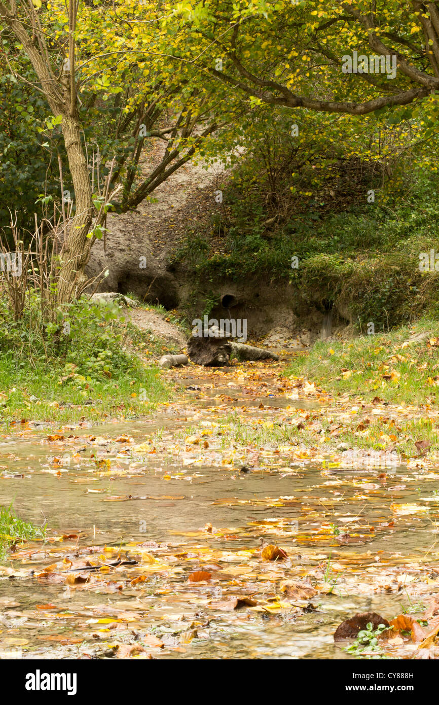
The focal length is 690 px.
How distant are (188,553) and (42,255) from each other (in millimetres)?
7979

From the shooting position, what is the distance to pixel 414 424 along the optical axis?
6.55 meters

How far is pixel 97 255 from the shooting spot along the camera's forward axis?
22062mm

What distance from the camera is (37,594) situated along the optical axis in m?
2.61

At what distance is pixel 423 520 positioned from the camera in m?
3.56

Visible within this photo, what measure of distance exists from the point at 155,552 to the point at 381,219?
1866 cm

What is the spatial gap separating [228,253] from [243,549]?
19.1 m

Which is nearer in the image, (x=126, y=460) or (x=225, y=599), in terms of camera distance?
(x=225, y=599)

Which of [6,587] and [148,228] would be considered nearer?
[6,587]

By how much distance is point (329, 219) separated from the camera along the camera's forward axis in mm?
21531

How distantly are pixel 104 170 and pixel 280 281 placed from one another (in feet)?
20.0

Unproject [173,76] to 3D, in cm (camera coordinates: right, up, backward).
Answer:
(-105, 631, -1580)

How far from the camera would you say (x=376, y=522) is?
11.8 ft

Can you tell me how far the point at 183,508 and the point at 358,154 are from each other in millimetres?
17785

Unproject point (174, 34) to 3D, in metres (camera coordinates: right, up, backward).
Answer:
(-0.89, 6.32, -13.76)

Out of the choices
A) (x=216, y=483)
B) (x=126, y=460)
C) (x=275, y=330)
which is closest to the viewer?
(x=216, y=483)

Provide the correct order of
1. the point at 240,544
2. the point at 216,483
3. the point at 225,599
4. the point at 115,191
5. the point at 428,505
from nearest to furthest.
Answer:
the point at 225,599 < the point at 240,544 < the point at 428,505 < the point at 216,483 < the point at 115,191

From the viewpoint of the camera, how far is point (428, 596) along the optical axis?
2.42 meters

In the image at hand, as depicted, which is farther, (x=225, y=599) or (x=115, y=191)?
(x=115, y=191)

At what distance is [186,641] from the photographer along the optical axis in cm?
215

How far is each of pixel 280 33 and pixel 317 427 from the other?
10.3m

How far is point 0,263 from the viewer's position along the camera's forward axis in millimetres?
10234
